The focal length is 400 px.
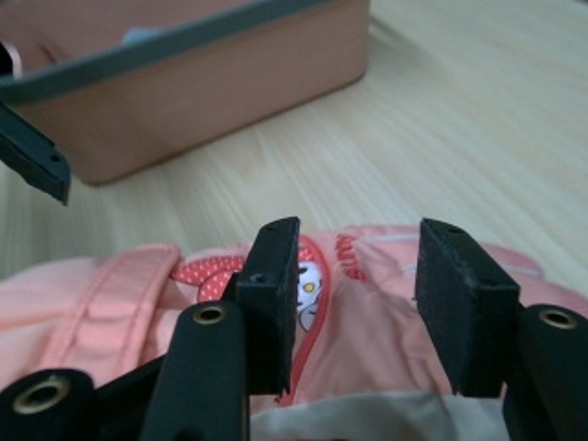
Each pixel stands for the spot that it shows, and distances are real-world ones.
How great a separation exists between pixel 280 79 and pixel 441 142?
0.411 feet

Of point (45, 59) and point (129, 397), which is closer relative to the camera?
point (129, 397)

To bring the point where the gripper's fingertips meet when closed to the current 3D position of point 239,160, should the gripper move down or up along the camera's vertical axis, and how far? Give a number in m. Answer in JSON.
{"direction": "up", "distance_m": 0.050}

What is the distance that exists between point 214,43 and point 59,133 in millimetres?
109

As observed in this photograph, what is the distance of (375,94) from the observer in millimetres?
316

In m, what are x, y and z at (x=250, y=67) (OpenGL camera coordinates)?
(-0.029, 0.106, -0.277)

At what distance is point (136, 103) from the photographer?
0.852 ft

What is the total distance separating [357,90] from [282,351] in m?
0.290

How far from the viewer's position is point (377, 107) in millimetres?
306

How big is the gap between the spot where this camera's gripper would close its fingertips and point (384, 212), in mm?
134

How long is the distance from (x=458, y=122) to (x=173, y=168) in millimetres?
210

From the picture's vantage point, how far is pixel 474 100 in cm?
29.4

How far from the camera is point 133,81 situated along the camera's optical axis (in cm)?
24.8

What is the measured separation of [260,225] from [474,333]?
0.629 feet

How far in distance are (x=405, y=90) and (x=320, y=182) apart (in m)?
0.117

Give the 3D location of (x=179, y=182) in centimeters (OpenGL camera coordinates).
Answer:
(-8.1, 2.7, -28.8)

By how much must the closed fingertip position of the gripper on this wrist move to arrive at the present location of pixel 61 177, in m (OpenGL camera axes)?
(-0.108, 0.024, -0.052)

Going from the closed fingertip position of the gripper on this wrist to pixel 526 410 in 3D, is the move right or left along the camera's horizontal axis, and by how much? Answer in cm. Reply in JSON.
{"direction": "right", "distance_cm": 1.9}

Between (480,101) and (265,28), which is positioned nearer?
(265,28)

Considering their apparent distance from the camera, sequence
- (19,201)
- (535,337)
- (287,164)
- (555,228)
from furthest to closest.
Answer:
(19,201), (287,164), (555,228), (535,337)

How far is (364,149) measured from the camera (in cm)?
27.8

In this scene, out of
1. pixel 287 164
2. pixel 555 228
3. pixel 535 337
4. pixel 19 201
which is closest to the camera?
pixel 535 337

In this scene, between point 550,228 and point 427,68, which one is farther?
point 427,68

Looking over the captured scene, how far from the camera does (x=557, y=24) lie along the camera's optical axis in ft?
1.114

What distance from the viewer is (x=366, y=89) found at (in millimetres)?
323

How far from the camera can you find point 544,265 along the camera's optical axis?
202 mm

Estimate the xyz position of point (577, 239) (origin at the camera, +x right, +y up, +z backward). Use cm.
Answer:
(15.6, -1.1, -20.8)
